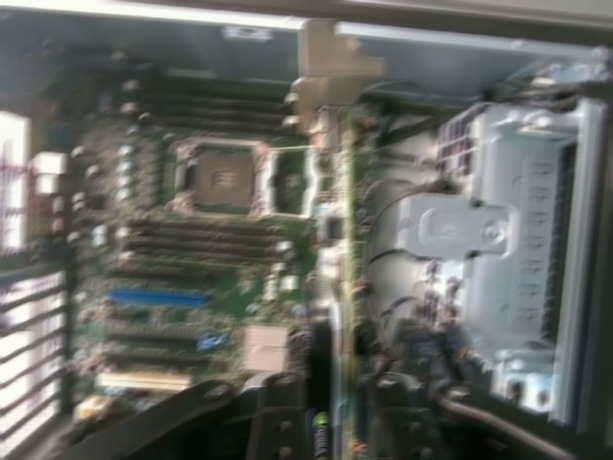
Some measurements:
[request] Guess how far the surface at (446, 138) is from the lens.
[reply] 38 cm.
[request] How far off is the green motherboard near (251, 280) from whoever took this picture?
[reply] 39 cm.
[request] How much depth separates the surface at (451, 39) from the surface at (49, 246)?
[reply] 13 cm.
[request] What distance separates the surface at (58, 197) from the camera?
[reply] 37 cm.
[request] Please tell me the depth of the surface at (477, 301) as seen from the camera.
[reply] 31 cm.
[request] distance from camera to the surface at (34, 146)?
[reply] 35 cm.
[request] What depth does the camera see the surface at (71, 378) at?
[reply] 39 cm.
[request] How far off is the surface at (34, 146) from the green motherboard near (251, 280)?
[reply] 22 cm.
